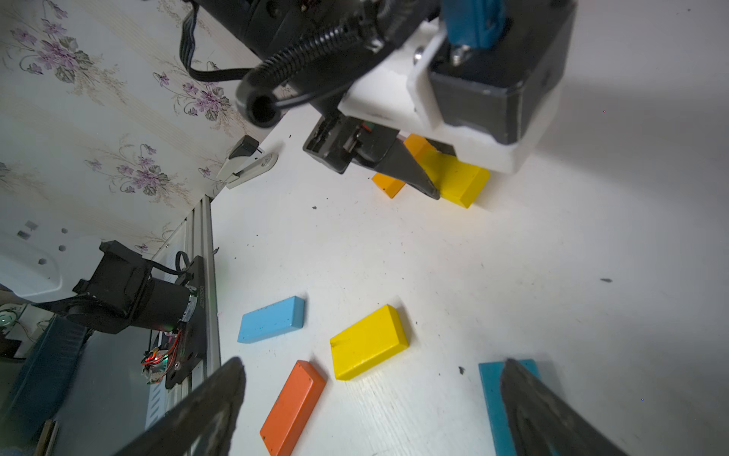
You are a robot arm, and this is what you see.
the yellow block at (373, 339) approach-axis distance ahead of gripper (inches) = 3
